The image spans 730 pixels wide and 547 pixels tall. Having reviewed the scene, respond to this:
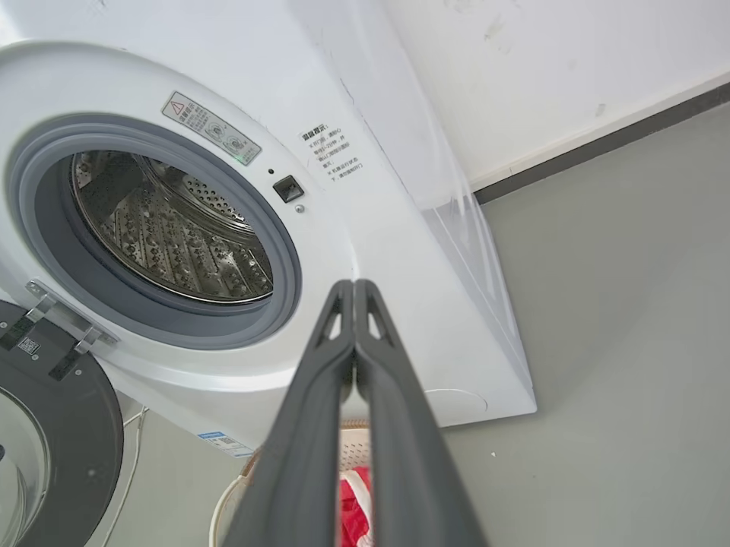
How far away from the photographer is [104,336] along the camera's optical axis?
1.764 ft

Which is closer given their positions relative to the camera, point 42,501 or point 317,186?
point 317,186

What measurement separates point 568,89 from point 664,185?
0.273 meters

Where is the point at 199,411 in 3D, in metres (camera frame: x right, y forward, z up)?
(-0.290, 0.639, -0.241)

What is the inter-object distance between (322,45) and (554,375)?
22.40 inches

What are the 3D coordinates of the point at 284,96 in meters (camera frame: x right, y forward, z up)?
(-0.059, 0.267, 0.129)

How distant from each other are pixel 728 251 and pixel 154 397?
95.4 centimetres

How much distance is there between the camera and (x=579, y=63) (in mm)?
755

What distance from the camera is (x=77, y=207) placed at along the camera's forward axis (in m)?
0.482

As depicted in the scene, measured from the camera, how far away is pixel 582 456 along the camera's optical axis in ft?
1.643

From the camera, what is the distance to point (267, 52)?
248mm

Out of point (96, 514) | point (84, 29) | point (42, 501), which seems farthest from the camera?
point (96, 514)

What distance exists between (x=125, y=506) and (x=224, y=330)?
0.789 m

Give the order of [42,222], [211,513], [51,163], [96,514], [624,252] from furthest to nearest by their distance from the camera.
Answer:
1. [211,513]
2. [624,252]
3. [96,514]
4. [42,222]
5. [51,163]

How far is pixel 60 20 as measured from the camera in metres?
0.245

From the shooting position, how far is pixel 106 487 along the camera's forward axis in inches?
20.88

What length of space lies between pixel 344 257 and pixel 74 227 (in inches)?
15.16

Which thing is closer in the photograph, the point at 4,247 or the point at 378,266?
the point at 378,266

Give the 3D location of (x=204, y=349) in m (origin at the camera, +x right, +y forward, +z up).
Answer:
(-0.238, 0.541, -0.112)

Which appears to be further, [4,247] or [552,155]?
[552,155]

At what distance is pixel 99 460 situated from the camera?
0.524m

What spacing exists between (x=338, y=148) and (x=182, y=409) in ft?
1.881

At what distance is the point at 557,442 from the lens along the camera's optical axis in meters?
0.529
